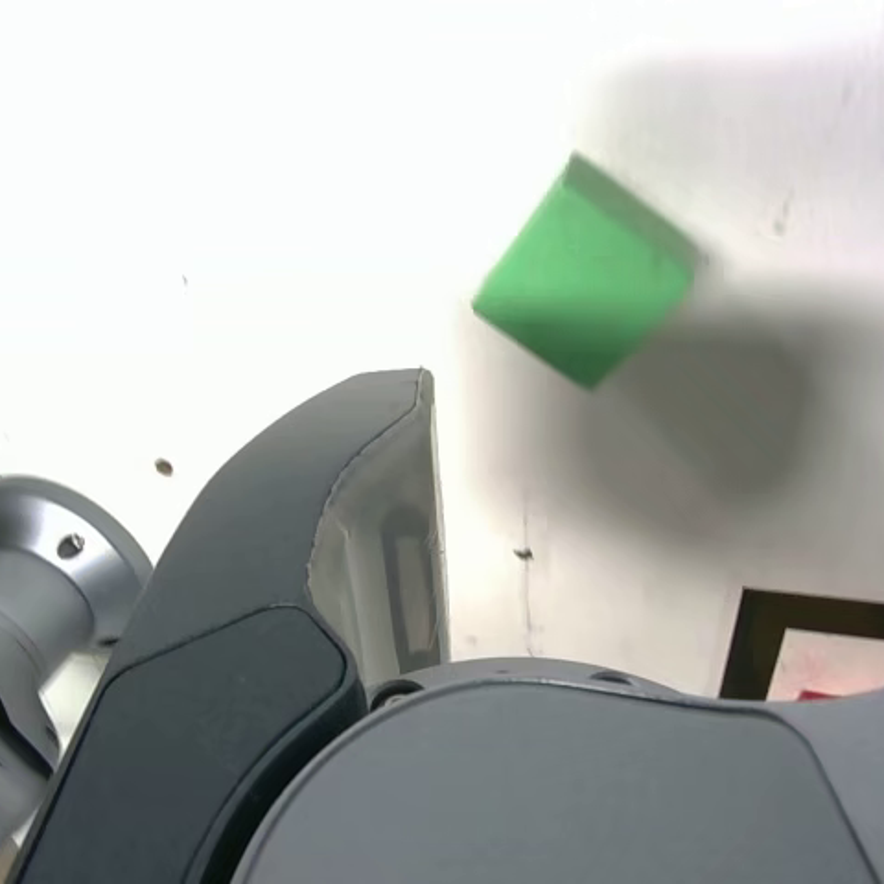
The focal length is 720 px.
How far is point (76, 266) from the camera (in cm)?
25.9
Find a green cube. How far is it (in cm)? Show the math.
Pixel: (595, 271)
Edge pixels: (537, 354), (643, 205)
Apparent size = sqrt((643 - 537)^2 + (354 - 205)^2) = 183 px
Physical size: about 4.8 cm
Depth = focal length * physical size / apparent size = 720 * 4.8 / 183 = 18.9 cm
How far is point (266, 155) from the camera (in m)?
0.221
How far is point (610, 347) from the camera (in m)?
0.184
